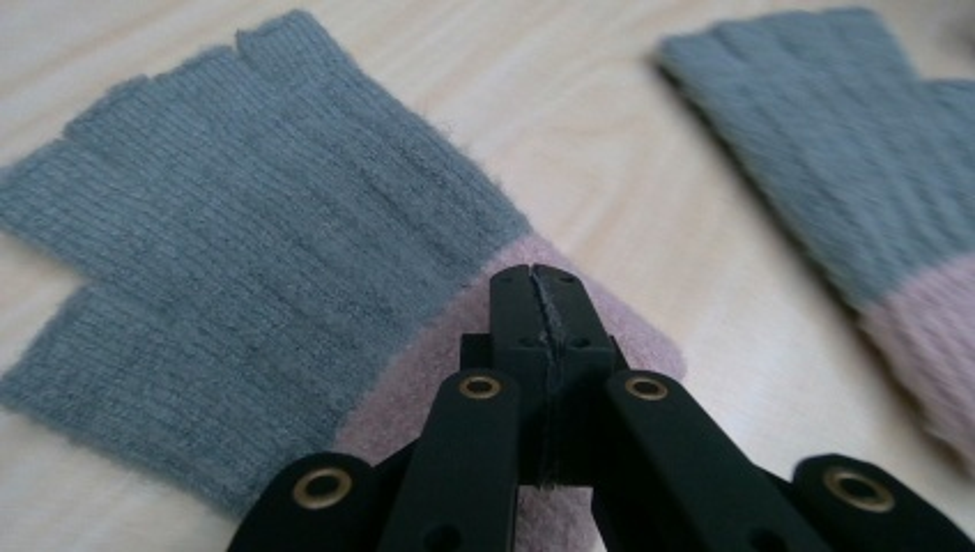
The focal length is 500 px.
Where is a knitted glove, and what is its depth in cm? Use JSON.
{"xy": [288, 235], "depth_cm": 10.7}
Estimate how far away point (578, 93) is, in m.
0.16
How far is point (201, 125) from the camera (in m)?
0.12
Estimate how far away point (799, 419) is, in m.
0.12
